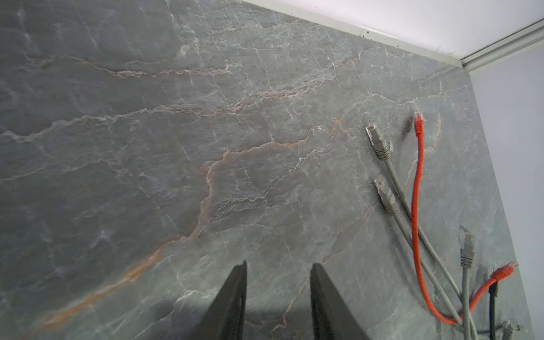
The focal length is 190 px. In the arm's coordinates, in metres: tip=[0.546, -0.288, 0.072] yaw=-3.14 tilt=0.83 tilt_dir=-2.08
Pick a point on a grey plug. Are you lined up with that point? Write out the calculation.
Grey plug: at (378, 142)
Going straight down, the gripper lands at: (240, 258)
Offset right in the image ≈ 0.156 m
Offset up in the image ≈ 0.104 m
Image right, in the arm's axes = (cos(yaw), sin(yaw)) = (cos(-3.14), sin(-3.14)) = (-1.000, -0.002)
Image up, in the arm's axes = (-sin(yaw), cos(yaw)) = (0.002, -1.000)
Move = offset right × image right + offset up × image up = 0.156 × (-1.000, -0.002) + 0.104 × (0.002, -1.000) = (-0.156, -0.104) m
Target = tip + move = (0.546, -0.288) + (-0.156, -0.104) = (0.390, -0.392) m
Distance to move = √((-0.156)² + (-0.104)²) = 0.187 m
Lined up (within 0.02 m)? 0.187 ≥ 0.02, so no
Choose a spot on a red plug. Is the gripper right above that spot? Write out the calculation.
Red plug: at (418, 123)
Going straight down, the gripper lands at: (240, 258)
Offset right in the image ≈ 0.243 m
Offset up in the image ≈ 0.143 m
Image right, in the arm's axes = (cos(yaw), sin(yaw)) = (cos(-3.14), sin(-3.14)) = (-1.000, -0.002)
Image up, in the arm's axes = (-sin(yaw), cos(yaw)) = (0.002, -1.000)
Move = offset right × image right + offset up × image up = 0.243 × (-1.000, -0.002) + 0.143 × (0.002, -1.000) = (-0.243, -0.143) m
Target = tip + move = (0.546, -0.288) + (-0.243, -0.143) = (0.303, -0.431) m
Distance to move = √((-0.243)² + (-0.143)²) = 0.282 m
Lined up (within 0.02 m)? 0.282 ≥ 0.02, so no
